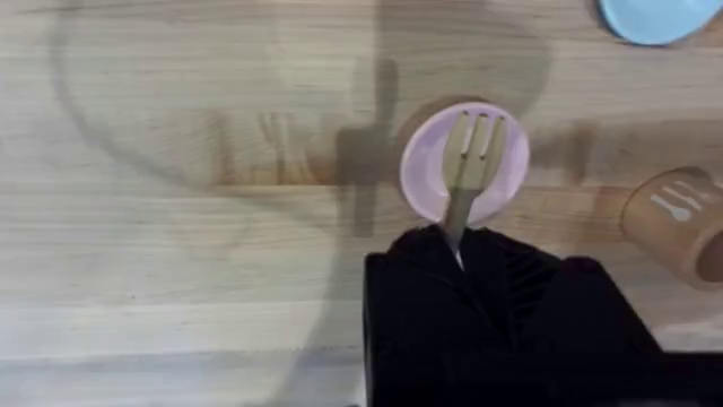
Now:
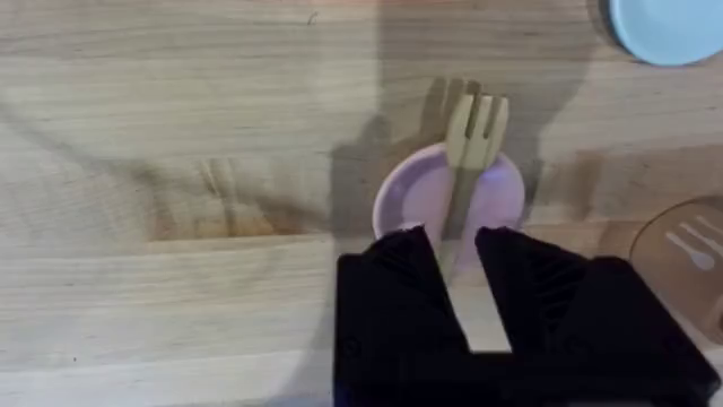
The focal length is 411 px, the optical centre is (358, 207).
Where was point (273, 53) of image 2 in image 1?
[329, 25]
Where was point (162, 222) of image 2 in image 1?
[225, 168]
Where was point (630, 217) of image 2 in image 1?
[621, 184]
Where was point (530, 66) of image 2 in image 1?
[533, 44]
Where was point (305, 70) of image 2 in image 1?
[353, 40]
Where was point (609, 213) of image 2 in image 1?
[602, 178]
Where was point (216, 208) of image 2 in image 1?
[270, 157]
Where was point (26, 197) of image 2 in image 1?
[119, 139]
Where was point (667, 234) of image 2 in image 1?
[652, 196]
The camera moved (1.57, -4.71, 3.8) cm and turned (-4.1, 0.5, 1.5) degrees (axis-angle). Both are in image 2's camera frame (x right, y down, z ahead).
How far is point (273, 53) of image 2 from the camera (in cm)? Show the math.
Match in image 1: (329, 25)
Lens distortion: small
Without the rotation = (329, 25) rotated by (4.1, -0.5, -1.5) degrees = (319, -11)
Parallax in y = -11 − 53 = -64 px
Pixels from centre = -11 − 207 = -218 px
Depth = (focal length × move down − pixels from centre × move ahead) / parallax = (411 × (-4.71) − (-218) × 3.8) / (-64) = (-1935.81 − (-828.4)) / (-64) = -1107.41 / (-64) = 17.3 cm
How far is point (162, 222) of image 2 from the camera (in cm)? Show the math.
Match in image 1: (225, 168)
Lens distortion: small
Without the rotation = (225, 168) rotated by (4.1, -0.5, -1.5) degrees = (218, 142)
Parallax in y = 142 − 222 = -80 px
Pixels from centre = 142 − 207 = -65 px
Depth = (focal length × move down − pixels from centre × move ahead) / parallax = (411 × (-4.71) − (-65) × 3.8) / (-80) = (-1935.81 − (-247)) / (-80) = -1688.81 / (-80) = 21.1 cm
